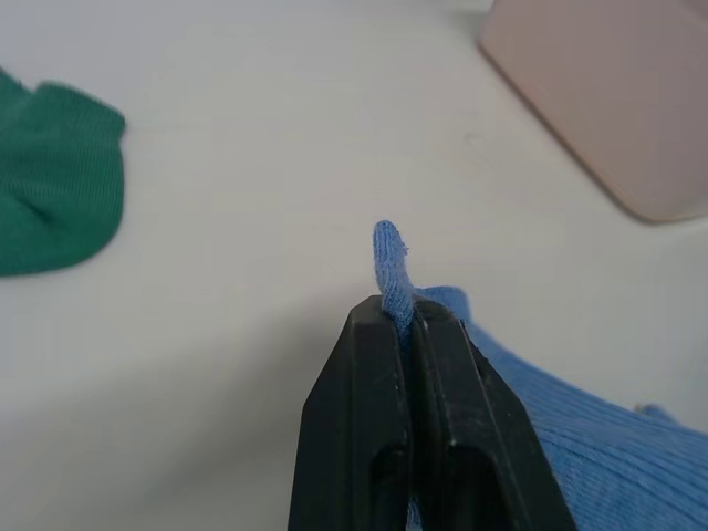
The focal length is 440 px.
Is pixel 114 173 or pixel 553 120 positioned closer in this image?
pixel 114 173

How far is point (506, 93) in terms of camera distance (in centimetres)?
34.3

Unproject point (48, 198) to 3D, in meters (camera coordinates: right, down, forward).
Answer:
(-0.112, -0.024, 0.158)

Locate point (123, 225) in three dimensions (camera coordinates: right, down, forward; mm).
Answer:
(-89, -15, 167)

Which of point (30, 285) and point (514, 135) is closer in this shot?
point (30, 285)

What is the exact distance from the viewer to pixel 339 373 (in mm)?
68

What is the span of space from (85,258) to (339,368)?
0.127 meters

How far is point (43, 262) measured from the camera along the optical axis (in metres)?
0.146

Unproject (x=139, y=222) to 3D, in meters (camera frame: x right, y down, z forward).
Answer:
(-0.084, -0.016, 0.170)

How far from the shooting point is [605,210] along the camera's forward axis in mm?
283

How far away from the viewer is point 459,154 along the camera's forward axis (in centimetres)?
27.1

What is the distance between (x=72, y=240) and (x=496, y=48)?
329 mm

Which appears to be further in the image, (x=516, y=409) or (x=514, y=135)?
(x=514, y=135)

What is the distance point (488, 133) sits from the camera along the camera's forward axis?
0.980 feet

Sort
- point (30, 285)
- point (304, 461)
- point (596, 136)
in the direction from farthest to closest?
point (596, 136) > point (30, 285) > point (304, 461)

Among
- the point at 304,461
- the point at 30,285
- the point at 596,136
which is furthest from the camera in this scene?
the point at 596,136

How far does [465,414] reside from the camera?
0.195 feet

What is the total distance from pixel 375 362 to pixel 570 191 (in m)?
0.266

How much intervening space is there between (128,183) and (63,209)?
2.9 centimetres

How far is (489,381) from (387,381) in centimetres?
1.6

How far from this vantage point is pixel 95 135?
7.24 inches

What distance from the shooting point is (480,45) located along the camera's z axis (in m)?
0.384
